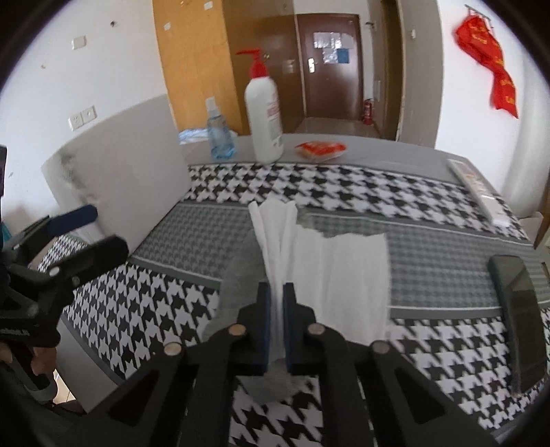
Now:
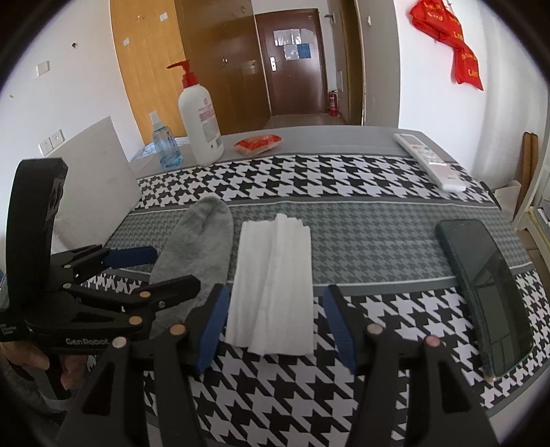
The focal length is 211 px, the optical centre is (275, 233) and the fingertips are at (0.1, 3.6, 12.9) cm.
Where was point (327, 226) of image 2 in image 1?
[404, 248]
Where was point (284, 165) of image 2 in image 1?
[353, 178]
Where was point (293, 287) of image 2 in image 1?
[379, 307]
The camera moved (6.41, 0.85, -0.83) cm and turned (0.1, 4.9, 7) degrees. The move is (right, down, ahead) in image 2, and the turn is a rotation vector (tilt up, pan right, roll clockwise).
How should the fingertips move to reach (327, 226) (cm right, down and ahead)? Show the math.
In image 1: (404, 248)
Lens distortion: too large to triangulate
Estimated depth ≈ 20.2 cm
Right of the camera ≈ 5.1 cm
Down from the camera ≈ -0.8 cm
From the fingertips = (right, down, depth) − fingertips = (5.1, -0.8, 20.2) − (0.1, 3.6, 12.9) = (5.0, -4.4, 7.3) cm
Would the fingertips close on that exact spot? no
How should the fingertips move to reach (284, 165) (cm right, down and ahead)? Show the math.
In image 1: (353, 178)
Lens distortion: too large to triangulate
Estimated depth ≈ 30.3 cm
Right of the camera ≈ 1.4 cm
Down from the camera ≈ -10.1 cm
From the fingertips = (right, down, depth) − fingertips = (1.4, -10.1, 30.3) − (0.1, 3.6, 12.9) = (1.3, -13.7, 17.4) cm
Would the fingertips close on that exact spot? no
